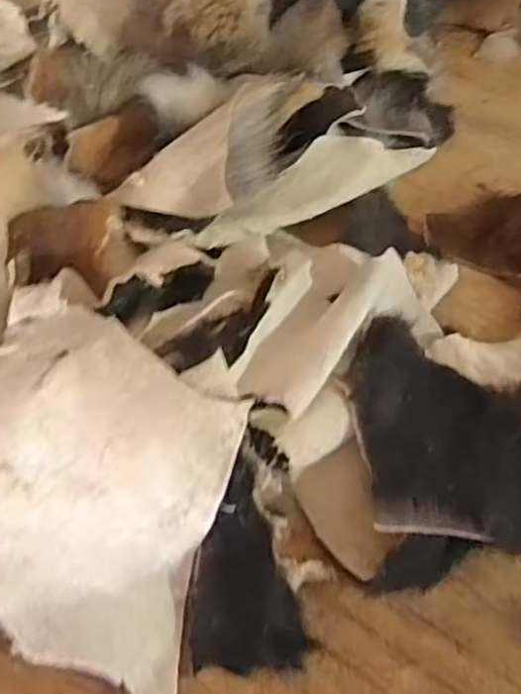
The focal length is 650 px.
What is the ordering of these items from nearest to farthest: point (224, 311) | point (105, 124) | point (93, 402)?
point (93, 402) → point (224, 311) → point (105, 124)

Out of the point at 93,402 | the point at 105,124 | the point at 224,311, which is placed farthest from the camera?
the point at 105,124

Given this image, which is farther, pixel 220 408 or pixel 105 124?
pixel 105 124

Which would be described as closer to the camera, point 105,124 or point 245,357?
point 245,357

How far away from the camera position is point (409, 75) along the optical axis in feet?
1.573

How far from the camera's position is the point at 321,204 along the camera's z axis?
43.8 centimetres

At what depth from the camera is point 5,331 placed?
366 millimetres

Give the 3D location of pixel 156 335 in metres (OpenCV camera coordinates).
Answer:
(-0.056, -0.010, 0.366)

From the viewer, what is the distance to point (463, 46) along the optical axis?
54.1cm

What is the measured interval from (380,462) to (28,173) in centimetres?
26.8

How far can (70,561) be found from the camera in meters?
0.352

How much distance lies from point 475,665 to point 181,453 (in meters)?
0.190

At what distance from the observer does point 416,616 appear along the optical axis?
1.248 ft

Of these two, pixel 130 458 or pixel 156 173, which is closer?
pixel 130 458

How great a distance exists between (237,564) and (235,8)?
33.0 cm

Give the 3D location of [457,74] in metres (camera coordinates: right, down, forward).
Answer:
(0.170, -0.236, 0.523)

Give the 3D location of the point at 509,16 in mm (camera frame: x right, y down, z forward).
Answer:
(221, -292, 522)

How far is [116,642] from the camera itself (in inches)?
14.15

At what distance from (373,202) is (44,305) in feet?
0.758

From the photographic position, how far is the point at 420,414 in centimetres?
37.9

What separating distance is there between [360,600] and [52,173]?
1.013 ft

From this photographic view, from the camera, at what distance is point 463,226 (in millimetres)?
449

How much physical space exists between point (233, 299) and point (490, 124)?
0.289 meters
